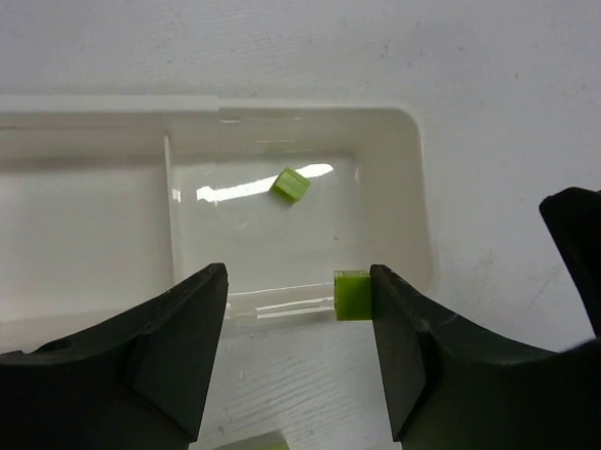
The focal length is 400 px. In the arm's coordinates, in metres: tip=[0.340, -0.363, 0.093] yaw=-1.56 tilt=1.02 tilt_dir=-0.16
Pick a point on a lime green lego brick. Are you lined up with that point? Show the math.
Lime green lego brick: pixel (352, 284)
Where the gripper would land if lowered straight down: (271, 272)
Offset right in the picture: about 0.017 m
Offset up in the picture: about -0.004 m
Picture right, in the arm's axes = (cos(yaw), sin(yaw)) = (cos(-1.56), sin(-1.56)) = (0.011, -1.000)
Picture up, in the arm's axes = (-sin(yaw), cos(yaw)) = (1.000, 0.011)
Move = offset right * picture right + offset up * picture up = 0.017 * (0.011, -1.000) + (-0.004) * (1.000, 0.011) = (-0.004, -0.017) m
Goal = tip + move = (0.340, -0.363) + (-0.004, -0.017) = (0.336, -0.380) m
Distance to move = sqrt((-0.004)^2 + (-0.017)^2) = 0.017 m
Lined up (within 0.02 m)? 0.017 < 0.02, so yes
